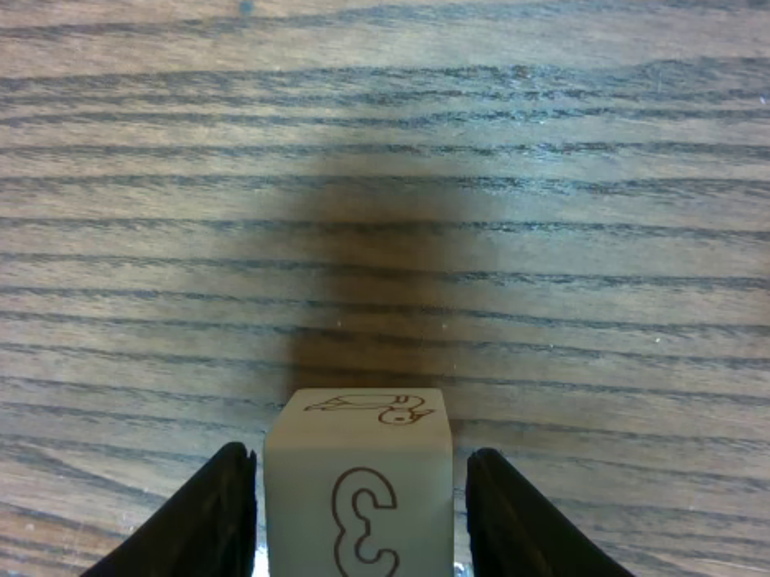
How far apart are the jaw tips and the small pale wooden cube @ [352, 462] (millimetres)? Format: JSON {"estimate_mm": 17}
